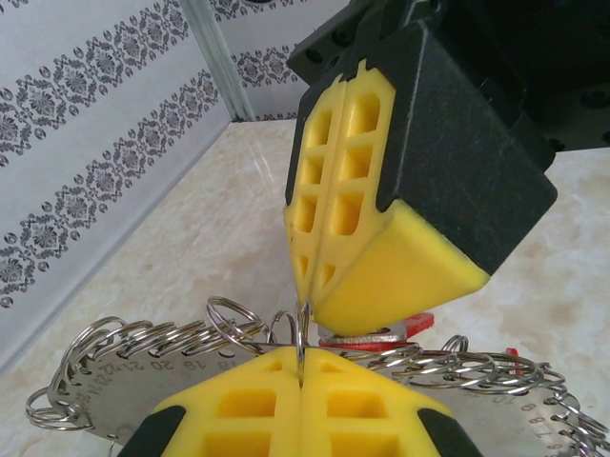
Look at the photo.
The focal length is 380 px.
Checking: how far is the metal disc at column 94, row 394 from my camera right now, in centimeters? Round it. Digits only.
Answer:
11
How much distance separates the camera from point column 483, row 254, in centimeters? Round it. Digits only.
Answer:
9
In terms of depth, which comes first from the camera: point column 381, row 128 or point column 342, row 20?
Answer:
point column 381, row 128
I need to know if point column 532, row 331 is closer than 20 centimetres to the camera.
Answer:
No.
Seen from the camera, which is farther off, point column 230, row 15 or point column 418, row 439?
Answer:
point column 230, row 15
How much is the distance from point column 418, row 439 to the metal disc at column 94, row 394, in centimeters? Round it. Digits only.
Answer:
10
